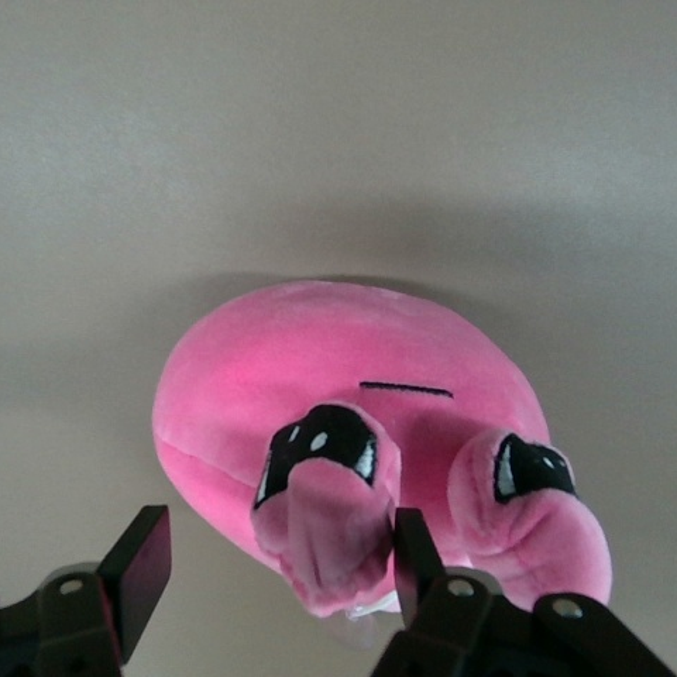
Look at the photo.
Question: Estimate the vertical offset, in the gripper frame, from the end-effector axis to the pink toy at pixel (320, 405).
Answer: 4.2 cm up.

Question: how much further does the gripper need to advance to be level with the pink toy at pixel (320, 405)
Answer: Approx. 1.5 cm.

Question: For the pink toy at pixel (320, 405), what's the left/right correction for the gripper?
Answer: 1.2 cm right.

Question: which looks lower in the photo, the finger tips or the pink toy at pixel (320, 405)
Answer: The finger tips.

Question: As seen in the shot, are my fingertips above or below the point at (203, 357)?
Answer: Below.

